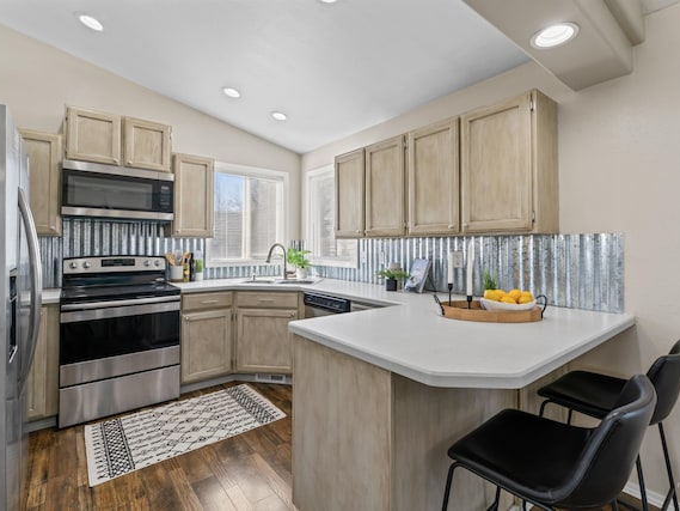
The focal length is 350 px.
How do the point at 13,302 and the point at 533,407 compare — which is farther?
the point at 533,407

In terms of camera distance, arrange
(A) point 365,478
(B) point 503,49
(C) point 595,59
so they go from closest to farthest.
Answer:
(A) point 365,478 < (C) point 595,59 < (B) point 503,49

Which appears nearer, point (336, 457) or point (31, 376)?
point (336, 457)

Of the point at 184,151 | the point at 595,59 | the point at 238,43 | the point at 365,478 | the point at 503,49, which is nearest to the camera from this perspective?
the point at 365,478

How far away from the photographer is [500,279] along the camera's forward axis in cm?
238

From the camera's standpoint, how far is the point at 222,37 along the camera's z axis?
251 centimetres

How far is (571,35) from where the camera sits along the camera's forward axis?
1.47 m

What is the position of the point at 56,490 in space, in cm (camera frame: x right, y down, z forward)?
(-148, 123, 191)

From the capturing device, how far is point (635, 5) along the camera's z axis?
1641 mm

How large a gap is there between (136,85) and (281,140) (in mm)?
1445

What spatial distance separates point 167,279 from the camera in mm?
3527

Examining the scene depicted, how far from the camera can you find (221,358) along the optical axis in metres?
3.26

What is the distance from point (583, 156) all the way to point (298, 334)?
188cm

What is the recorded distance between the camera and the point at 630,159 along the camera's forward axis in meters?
1.82

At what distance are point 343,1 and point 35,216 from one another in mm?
2646

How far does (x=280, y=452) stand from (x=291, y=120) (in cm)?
292

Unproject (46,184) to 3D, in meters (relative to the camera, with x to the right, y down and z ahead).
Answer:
(-2.20, -0.53, 2.75)

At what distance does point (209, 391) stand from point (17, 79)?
2961 mm

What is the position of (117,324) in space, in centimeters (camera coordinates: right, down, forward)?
(-166, 52, 273)

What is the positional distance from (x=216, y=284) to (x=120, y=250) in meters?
0.90

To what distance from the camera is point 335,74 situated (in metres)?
2.70

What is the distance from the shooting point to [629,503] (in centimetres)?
177

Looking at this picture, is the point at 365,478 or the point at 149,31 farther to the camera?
the point at 149,31
